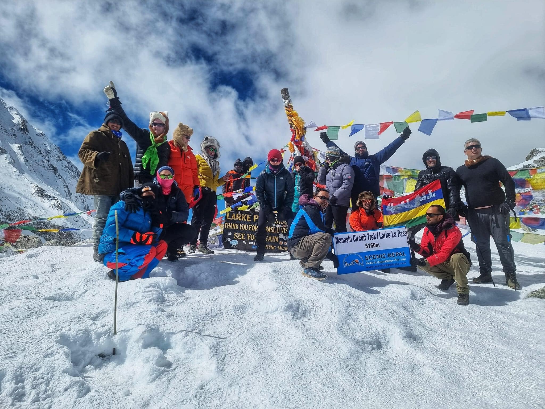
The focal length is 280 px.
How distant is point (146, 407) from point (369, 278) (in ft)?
10.7

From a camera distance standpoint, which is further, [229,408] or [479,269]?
[479,269]

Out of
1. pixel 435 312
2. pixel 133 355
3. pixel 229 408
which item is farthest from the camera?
pixel 435 312

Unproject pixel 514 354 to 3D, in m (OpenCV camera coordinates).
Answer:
(2.05, 1.27, 2.35)

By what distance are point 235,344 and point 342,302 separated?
1277 mm

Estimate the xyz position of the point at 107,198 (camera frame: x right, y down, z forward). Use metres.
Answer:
(-2.22, -0.08, 3.74)

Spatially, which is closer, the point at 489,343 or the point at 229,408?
the point at 229,408

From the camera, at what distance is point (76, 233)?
19.0 metres

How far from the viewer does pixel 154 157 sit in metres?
4.12

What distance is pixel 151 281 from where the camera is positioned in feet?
9.23

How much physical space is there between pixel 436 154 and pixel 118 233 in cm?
518

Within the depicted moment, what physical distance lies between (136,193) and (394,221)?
449cm

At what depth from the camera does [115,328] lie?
2.08 metres

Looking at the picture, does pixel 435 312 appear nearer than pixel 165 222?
Yes

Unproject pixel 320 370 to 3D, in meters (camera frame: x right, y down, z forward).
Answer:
(0.34, 1.19, 1.99)

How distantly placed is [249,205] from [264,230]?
2433 mm

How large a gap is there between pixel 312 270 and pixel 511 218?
721 cm

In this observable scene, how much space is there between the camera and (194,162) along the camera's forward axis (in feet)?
15.3

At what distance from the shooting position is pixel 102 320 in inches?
87.6

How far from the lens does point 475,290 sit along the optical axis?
3896 millimetres

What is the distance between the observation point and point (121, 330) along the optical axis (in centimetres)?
212

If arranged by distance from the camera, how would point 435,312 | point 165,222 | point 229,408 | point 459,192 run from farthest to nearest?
point 459,192 → point 165,222 → point 435,312 → point 229,408

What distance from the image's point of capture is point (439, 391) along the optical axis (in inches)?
73.4
